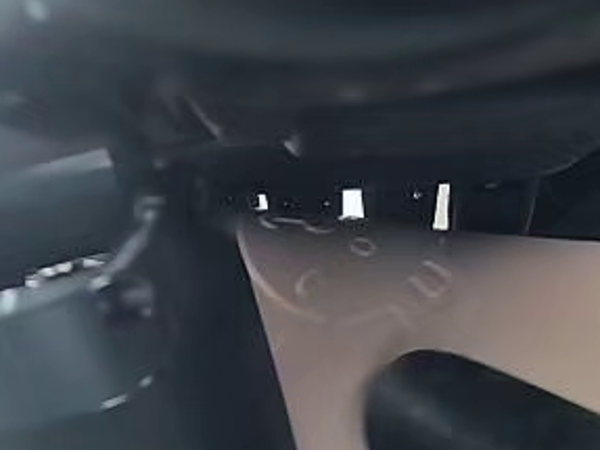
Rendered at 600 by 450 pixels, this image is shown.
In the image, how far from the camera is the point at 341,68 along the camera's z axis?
5.3cm

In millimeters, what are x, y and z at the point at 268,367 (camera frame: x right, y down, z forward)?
(-4, 17, 72)

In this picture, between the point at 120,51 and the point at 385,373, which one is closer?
the point at 120,51

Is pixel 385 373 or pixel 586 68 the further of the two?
pixel 385 373

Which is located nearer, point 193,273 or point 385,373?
point 193,273

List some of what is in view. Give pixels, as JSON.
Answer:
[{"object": "cup", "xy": [360, 279]}]

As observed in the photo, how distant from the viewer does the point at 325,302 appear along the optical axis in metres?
0.095

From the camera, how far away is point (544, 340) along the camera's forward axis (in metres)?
0.097

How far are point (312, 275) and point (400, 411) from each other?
0.083 feet

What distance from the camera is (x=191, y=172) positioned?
0.207 ft

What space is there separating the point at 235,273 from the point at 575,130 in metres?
0.036

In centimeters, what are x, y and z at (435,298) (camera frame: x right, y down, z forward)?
(2.1, 1.1, 9.7)

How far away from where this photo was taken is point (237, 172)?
0.064m

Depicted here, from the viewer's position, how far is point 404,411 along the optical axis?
85 millimetres

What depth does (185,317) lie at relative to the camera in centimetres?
6.1

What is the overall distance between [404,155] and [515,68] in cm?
1.4

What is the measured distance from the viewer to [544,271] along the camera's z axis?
0.329 feet

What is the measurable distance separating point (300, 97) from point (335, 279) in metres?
0.047
